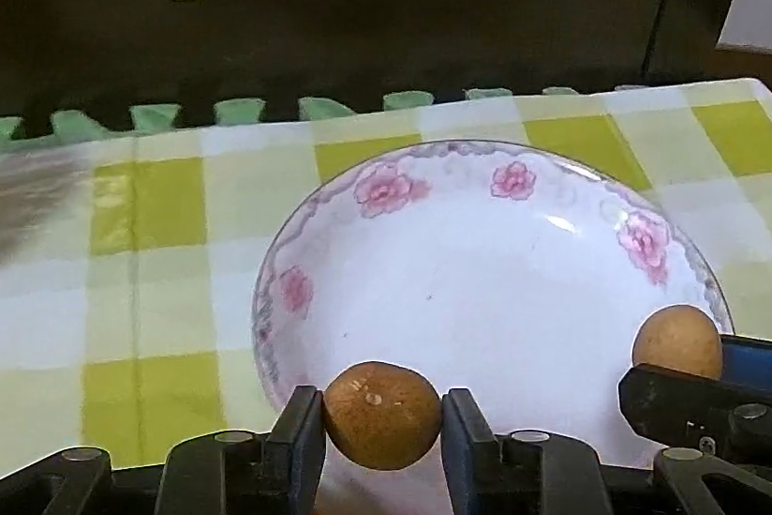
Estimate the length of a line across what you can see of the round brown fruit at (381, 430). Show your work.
True size: about 2.3 cm
Edges: (381, 362), (381, 469)
Apparent size = 469 - 362 = 107 px
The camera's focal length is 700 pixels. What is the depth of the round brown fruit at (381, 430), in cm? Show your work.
Depth = focal length * true size / apparent size = 700 * 2.3 / 107 = 15.0 cm
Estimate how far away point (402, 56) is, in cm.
37.2
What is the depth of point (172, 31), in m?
0.34
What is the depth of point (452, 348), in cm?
27.3
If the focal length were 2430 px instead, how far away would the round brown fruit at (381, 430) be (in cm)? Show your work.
Depth = focal length * true size / apparent size = 2430 * 2.3 / 107 = 52.2 cm
